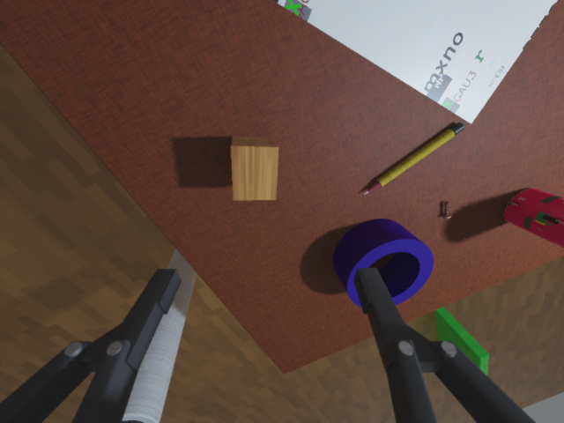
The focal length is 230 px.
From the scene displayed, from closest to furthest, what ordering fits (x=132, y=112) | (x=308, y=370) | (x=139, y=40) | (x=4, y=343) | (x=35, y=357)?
(x=139, y=40), (x=132, y=112), (x=4, y=343), (x=35, y=357), (x=308, y=370)

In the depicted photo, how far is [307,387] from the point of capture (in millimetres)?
1829

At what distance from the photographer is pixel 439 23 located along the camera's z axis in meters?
0.204

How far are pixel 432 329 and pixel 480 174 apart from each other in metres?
1.956

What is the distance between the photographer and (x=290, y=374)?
1701mm

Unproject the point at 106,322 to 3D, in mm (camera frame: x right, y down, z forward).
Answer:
(-932, 591, 1198)

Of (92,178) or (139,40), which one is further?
(92,178)

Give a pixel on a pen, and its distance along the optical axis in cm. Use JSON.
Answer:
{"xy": [417, 156], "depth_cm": 25.1}

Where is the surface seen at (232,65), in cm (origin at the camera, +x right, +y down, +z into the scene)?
(-4.3, -12.5, 19.3)

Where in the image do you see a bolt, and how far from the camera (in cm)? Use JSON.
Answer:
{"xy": [446, 211], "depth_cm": 29.7}

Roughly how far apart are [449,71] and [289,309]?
1.140 feet

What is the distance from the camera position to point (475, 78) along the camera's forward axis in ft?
0.759

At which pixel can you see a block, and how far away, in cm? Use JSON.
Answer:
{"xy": [254, 167], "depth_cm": 18.6}

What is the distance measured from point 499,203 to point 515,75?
162 mm

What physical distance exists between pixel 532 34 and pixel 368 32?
0.563ft

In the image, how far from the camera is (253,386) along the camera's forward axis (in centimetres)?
169.5

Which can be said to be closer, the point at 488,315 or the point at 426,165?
the point at 426,165

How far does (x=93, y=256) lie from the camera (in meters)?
1.015

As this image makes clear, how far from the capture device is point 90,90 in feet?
0.608

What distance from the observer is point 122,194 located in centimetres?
91.5
